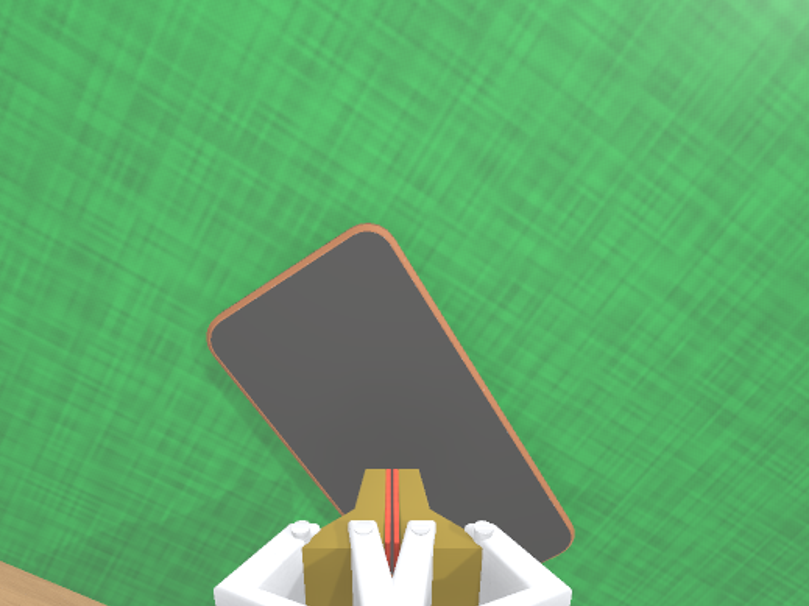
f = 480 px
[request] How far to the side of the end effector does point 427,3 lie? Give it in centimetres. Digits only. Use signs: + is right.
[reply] 1.0
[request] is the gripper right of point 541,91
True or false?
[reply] False
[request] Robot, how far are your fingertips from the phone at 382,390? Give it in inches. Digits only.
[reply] 1.5
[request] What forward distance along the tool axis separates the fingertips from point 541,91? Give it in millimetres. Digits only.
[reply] 40
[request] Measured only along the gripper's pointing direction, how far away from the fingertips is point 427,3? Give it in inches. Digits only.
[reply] 1.5
